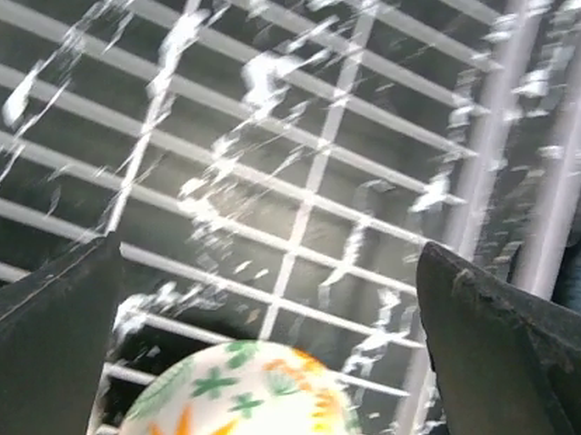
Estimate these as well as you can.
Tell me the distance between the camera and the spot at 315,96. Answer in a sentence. The range from the camera to the spot at 315,96 is 0.319 m.
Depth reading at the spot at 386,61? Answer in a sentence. From the viewpoint of this photo, the spot at 386,61 is 0.332 m away.
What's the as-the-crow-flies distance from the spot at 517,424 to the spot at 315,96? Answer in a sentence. The direct distance between the spot at 517,424 and the spot at 315,96 works out to 0.253 m.
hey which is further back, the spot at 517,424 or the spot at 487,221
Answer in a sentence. Comparing the spot at 487,221 and the spot at 517,424, the more distant object is the spot at 487,221.
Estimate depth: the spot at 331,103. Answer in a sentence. From where the picture was taken, the spot at 331,103 is about 0.322 m away.
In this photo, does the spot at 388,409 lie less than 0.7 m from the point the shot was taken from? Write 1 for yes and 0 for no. 1
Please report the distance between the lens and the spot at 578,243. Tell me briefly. The spot at 578,243 is at a depth of 0.383 m.
